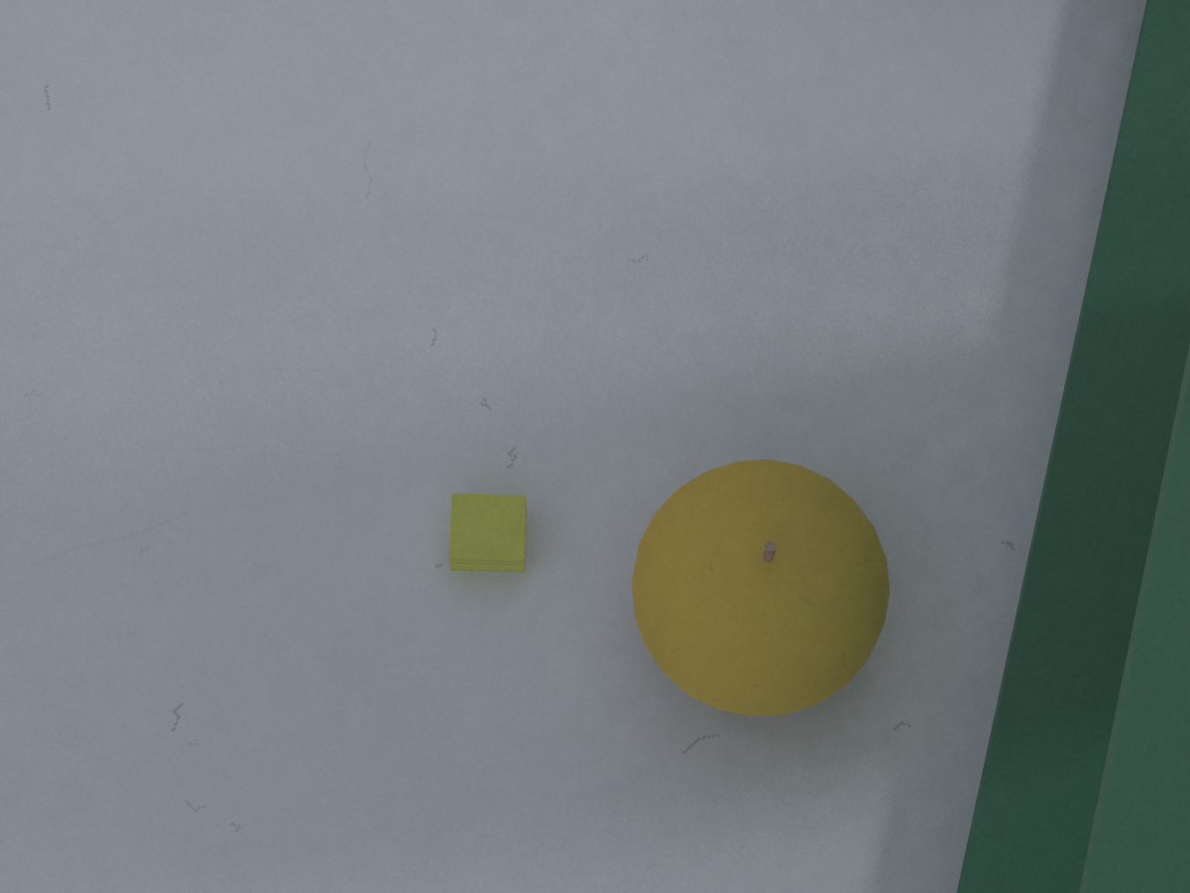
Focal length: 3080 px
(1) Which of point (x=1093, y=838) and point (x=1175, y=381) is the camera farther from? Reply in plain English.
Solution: Point (x=1175, y=381) is deeper.
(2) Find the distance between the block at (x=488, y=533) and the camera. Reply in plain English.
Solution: Close to 76.0 centimeters.
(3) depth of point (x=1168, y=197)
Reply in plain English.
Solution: Around 79.2 centimeters.
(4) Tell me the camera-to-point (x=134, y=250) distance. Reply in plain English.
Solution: It's about 79.3 centimeters away.
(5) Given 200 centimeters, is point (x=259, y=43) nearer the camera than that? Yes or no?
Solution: yes
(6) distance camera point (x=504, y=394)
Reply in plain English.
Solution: I'd say 78.3 centimeters.
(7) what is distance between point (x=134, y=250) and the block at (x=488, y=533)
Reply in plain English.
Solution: My estimate is 12.2 centimeters.
